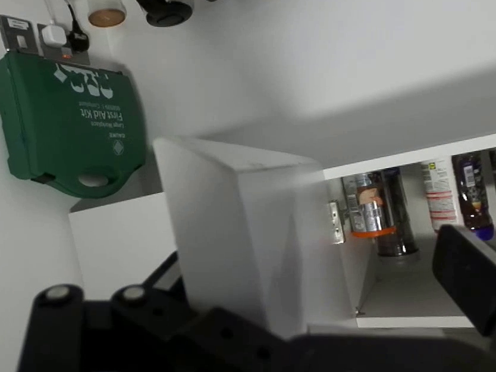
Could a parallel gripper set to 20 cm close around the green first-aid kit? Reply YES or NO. NO
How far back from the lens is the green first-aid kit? 90.0 cm
